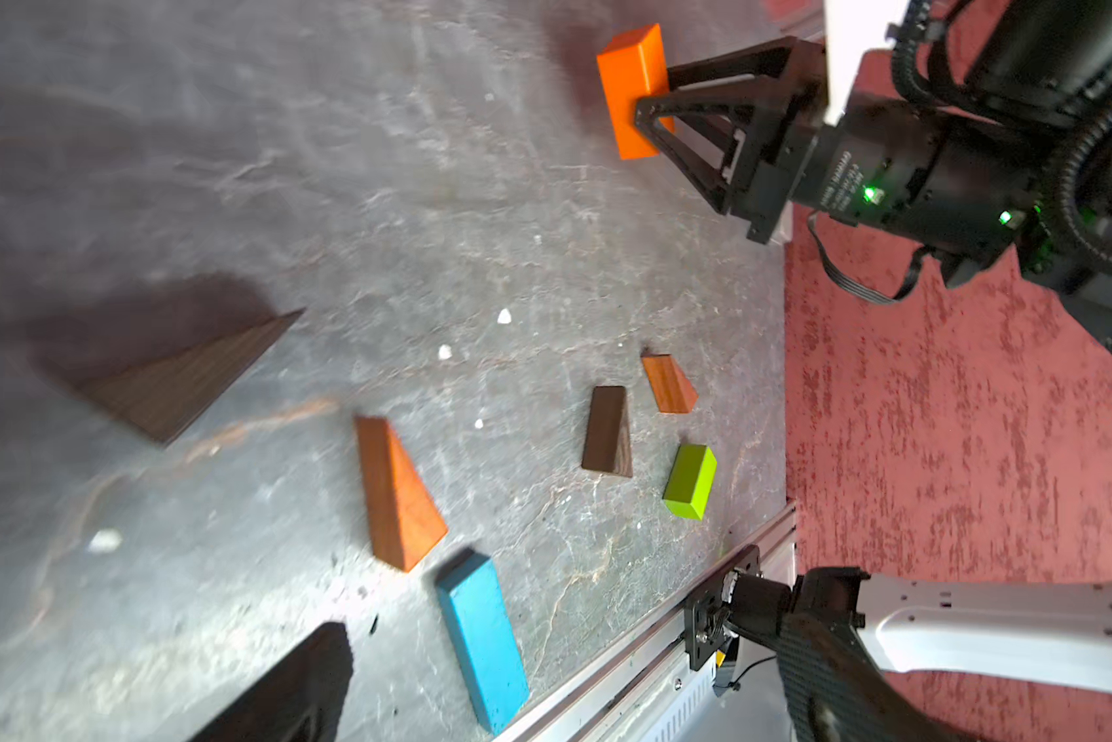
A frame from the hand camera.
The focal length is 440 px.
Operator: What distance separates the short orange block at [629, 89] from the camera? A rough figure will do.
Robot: 27 centimeters
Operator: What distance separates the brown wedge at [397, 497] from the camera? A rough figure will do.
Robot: 19 centimeters
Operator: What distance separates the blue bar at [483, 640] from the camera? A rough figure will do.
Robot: 24 centimeters
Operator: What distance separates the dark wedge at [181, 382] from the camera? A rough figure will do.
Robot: 13 centimeters
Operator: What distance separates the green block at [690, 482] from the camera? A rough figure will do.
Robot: 41 centimeters
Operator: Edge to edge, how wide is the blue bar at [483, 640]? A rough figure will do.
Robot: 3 centimeters
